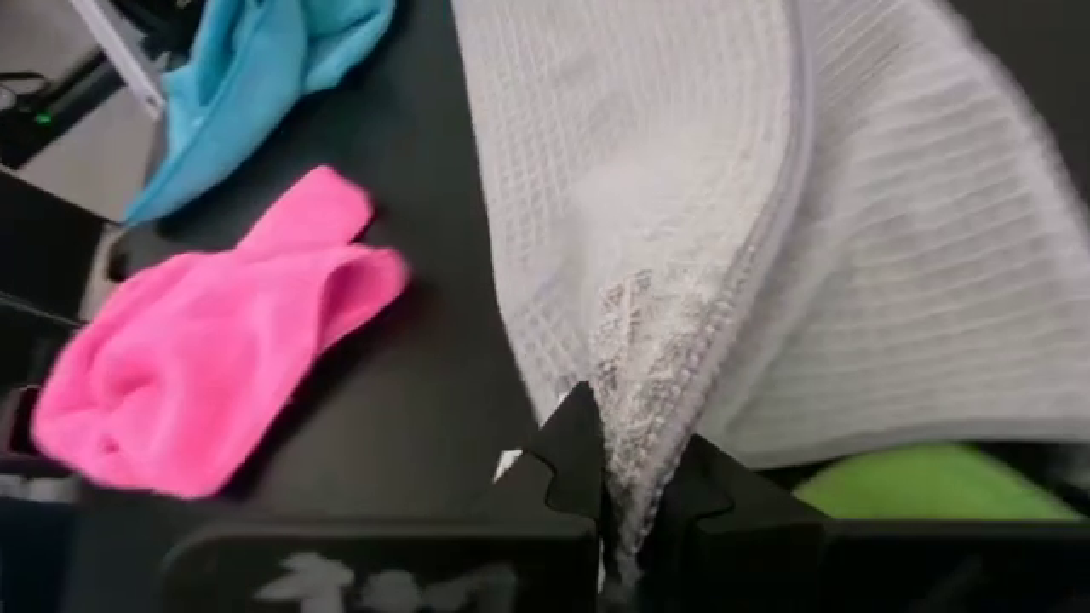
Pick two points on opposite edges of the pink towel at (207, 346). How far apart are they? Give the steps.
Actual span ≈ 19.9 cm
Edge pixels: (89, 476), (354, 185)
Span in the image = √((354 - 89)² + (476 - 185)²) = 394 px
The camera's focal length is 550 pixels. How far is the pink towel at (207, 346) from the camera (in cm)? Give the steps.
Distance = focal length · actual span / span in the image = 550 · 19.9 / 394 = 27.8 cm
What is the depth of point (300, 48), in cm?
36.6
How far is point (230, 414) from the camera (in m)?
0.27
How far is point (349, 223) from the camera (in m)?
0.30
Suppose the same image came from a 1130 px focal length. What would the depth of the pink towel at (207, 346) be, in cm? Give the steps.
Distance = focal length · actual span / span in the image = 1130 · 19.9 / 394 = 57.1 cm
